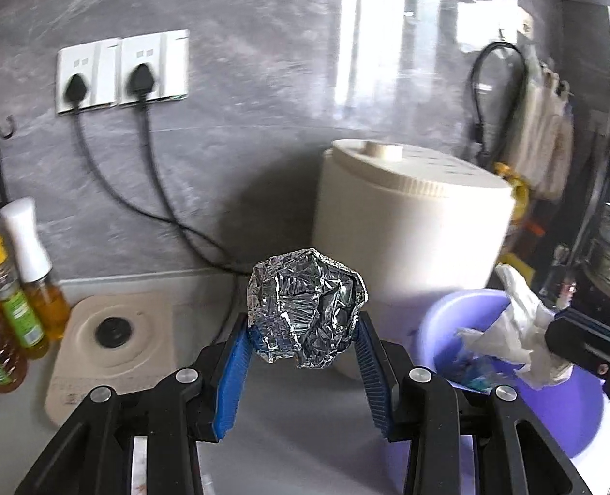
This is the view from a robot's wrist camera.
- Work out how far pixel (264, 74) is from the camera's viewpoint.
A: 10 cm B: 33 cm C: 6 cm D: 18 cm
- B: 33 cm
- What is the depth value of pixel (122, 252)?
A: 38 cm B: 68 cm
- A: 38 cm
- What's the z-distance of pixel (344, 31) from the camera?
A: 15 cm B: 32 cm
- B: 32 cm
